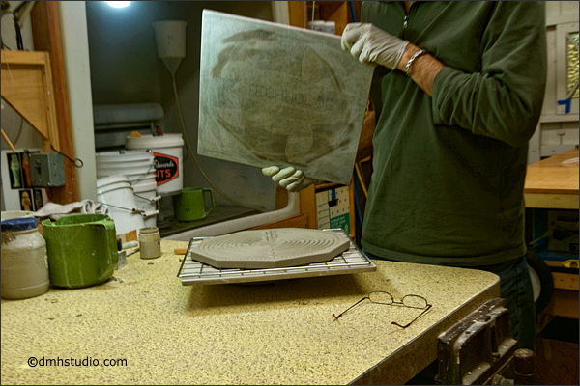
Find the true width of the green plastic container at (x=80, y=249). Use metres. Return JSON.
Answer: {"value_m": 0.15}
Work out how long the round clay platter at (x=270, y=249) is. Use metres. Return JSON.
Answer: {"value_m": 0.30}
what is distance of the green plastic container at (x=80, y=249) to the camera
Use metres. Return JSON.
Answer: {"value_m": 1.50}
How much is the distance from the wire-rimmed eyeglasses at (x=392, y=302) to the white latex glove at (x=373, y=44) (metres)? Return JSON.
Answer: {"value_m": 0.61}
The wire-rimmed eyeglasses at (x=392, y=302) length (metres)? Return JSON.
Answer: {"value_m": 0.17}
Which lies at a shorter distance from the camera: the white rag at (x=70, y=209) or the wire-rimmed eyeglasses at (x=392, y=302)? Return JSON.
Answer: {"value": "wire-rimmed eyeglasses"}
